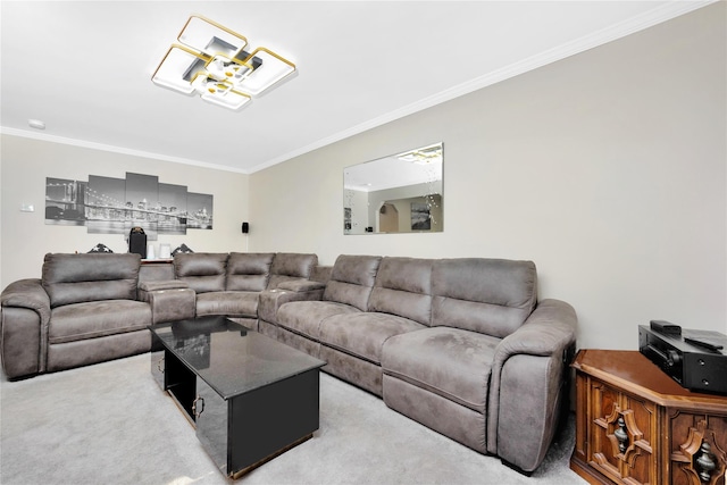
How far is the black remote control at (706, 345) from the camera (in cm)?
127.1
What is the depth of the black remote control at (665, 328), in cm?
148.9
